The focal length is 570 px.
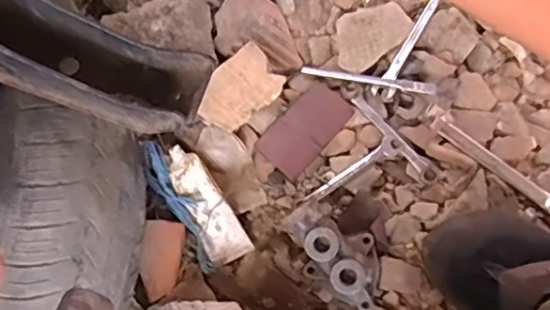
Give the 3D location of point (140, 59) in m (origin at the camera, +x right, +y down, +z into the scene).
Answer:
(-0.104, -0.073, 0.439)

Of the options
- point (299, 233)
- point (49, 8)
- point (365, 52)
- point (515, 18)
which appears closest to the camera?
point (515, 18)

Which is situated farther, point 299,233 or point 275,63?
point 275,63

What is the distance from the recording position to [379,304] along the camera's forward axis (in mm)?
573

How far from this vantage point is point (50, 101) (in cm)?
43.9

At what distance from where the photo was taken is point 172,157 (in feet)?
1.829

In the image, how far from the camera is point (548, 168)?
0.589 meters

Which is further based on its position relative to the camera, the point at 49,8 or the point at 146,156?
the point at 146,156

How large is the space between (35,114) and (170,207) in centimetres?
17.6

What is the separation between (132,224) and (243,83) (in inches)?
7.40

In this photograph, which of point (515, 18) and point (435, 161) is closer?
point (515, 18)

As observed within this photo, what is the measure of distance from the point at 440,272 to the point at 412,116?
162 mm

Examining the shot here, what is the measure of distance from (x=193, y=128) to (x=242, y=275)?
15.7 cm

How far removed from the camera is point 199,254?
57.3 centimetres

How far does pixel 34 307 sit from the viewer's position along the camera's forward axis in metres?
0.406

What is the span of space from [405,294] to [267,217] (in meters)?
0.161

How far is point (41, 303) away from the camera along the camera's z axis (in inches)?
16.09

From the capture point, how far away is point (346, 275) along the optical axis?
0.534 metres

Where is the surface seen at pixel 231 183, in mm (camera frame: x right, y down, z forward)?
(-45, 29, 586)

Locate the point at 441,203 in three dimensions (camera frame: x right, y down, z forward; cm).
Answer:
(17.4, 5.0, 59.5)

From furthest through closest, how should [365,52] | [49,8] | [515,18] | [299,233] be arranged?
[365,52] > [299,233] > [49,8] > [515,18]

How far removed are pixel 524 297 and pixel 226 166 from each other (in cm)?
30.9

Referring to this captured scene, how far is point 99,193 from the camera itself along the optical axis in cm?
45.7
